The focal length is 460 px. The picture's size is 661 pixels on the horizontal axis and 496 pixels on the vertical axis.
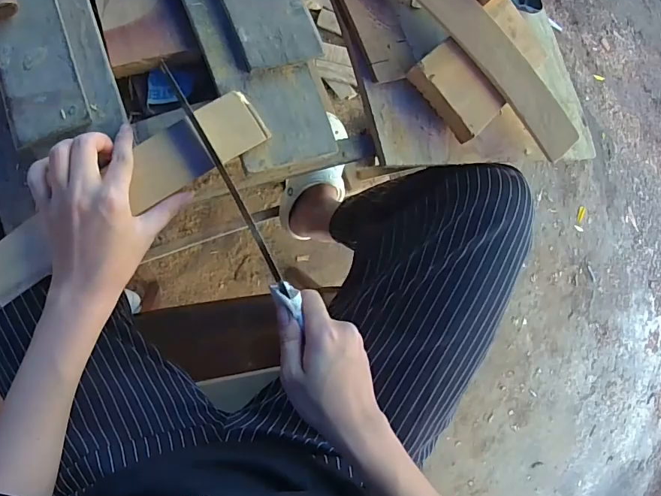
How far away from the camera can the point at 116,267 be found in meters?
0.299

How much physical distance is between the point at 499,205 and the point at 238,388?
0.353 metres

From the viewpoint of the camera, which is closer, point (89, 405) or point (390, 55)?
point (89, 405)

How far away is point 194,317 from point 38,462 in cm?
32.2

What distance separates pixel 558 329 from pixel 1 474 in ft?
4.764

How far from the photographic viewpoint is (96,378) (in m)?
0.382

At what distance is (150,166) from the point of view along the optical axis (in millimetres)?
330

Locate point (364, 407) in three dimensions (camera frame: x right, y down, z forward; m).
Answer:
(0.029, 0.118, 0.337)

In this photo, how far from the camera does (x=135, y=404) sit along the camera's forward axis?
1.280ft

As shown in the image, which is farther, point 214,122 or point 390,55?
point 390,55

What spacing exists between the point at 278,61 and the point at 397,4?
183mm

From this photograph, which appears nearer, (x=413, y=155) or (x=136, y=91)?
(x=136, y=91)

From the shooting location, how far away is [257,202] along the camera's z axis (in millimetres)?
1030

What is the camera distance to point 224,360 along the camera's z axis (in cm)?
55.3

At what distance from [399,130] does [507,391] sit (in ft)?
3.538

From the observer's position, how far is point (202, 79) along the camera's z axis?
396 millimetres

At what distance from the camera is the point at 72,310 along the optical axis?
0.926 feet

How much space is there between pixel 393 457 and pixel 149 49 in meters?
0.390

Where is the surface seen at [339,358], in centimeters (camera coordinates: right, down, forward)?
(0.8, 8.0, 33.3)

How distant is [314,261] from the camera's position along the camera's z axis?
106.6cm

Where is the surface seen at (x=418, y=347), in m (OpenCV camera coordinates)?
(0.086, 0.089, 0.430)
